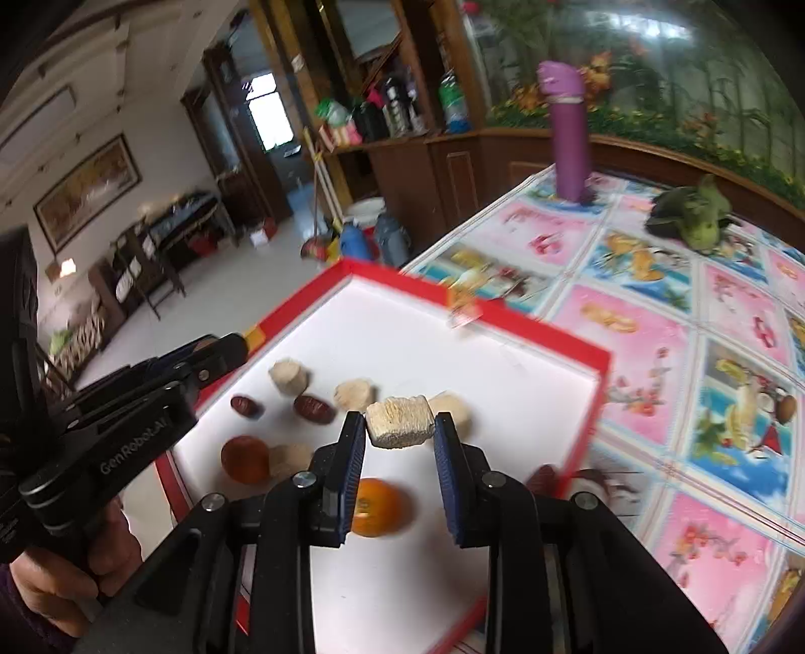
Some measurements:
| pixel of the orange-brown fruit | column 245, row 459 |
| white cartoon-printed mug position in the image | Can't see any white cartoon-printed mug. |
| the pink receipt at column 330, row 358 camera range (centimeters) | Not in frame. |
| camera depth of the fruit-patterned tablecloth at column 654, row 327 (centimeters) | 19.7 |
